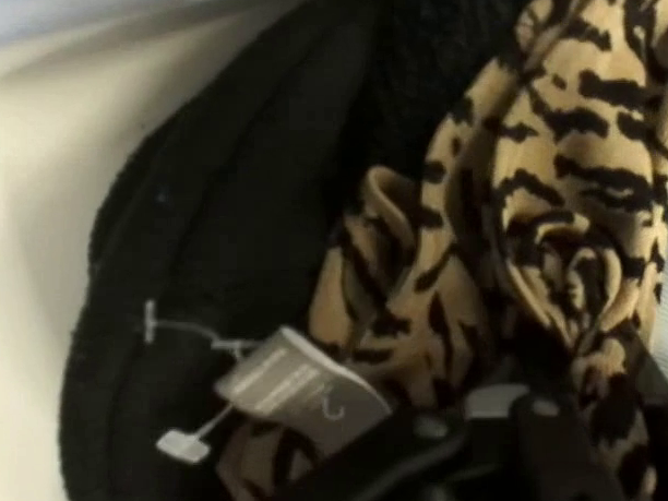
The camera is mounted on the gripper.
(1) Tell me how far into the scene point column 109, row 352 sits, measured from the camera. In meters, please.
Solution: 0.146 meters
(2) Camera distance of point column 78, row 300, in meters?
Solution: 0.200 meters
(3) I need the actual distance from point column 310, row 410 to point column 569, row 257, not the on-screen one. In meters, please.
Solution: 0.055 meters
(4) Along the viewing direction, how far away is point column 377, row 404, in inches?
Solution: 5.7 inches
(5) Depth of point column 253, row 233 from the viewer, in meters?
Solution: 0.148 meters
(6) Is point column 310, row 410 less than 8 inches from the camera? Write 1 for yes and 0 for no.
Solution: 1
